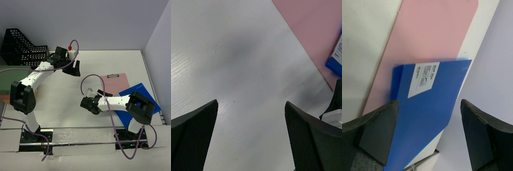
Euclidean distance, fingertips → the blue folder at (424,114)? (in cm) Round it.
Answer: 14 centimetres
How far is the pink clipboard at (431,39) from the end of the gripper fingers? (in cm) Round it.
Answer: 13 centimetres
